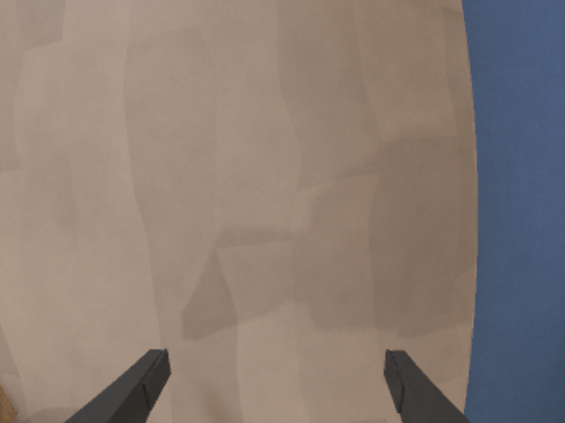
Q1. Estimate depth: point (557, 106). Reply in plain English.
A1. Seen from the camera, point (557, 106) lies at a depth of 1014 millimetres.

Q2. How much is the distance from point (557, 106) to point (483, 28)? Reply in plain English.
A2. A string stretched from point (557, 106) to point (483, 28) would measure 339 millimetres.

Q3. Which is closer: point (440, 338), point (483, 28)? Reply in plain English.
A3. In the depth comparison of point (440, 338) and point (483, 28), the closer one is point (440, 338).

